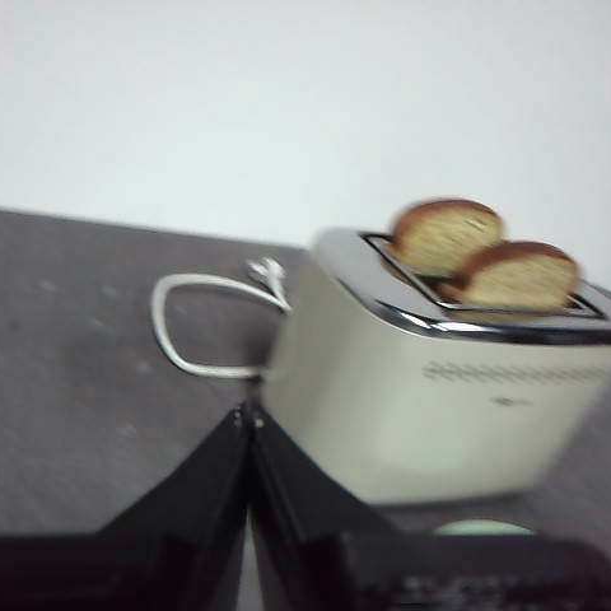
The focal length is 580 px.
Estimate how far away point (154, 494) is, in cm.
9.0
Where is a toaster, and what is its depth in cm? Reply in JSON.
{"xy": [423, 397], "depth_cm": 37.8}
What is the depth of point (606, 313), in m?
0.436
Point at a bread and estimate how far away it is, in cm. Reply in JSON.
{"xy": [437, 234], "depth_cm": 44.3}
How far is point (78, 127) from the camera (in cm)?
73.9
